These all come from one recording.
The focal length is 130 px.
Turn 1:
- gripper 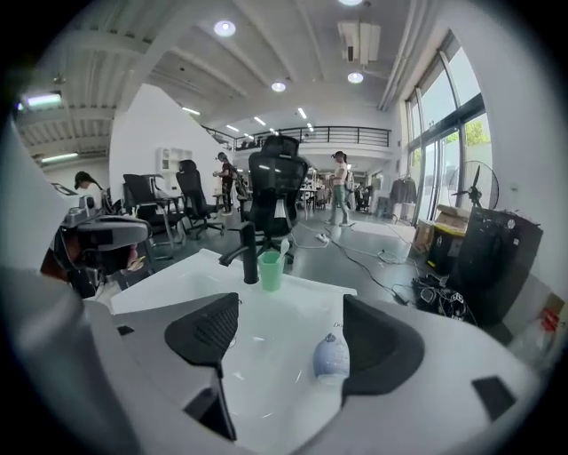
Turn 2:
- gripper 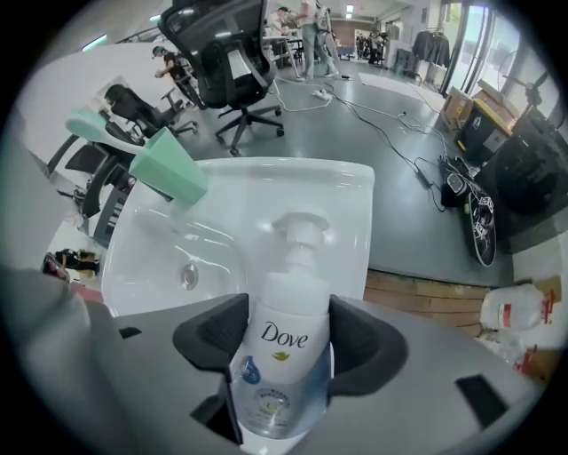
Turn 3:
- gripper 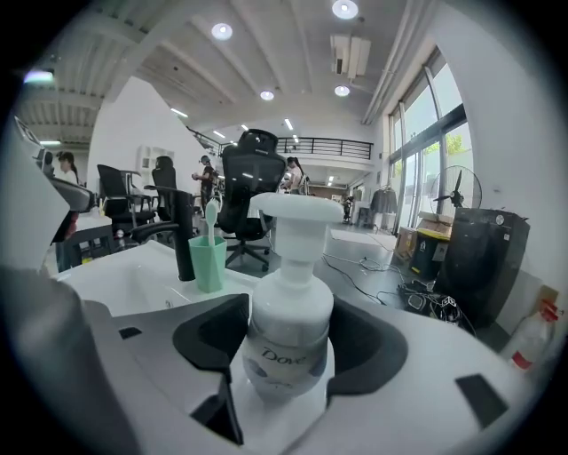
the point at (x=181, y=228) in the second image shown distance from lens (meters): 0.2
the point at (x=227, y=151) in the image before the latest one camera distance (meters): 1.0
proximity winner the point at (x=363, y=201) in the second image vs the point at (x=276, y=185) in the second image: point at (x=363, y=201) in the second image
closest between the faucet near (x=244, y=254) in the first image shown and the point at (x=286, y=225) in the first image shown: faucet near (x=244, y=254) in the first image shown
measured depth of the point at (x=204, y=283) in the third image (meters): 0.2
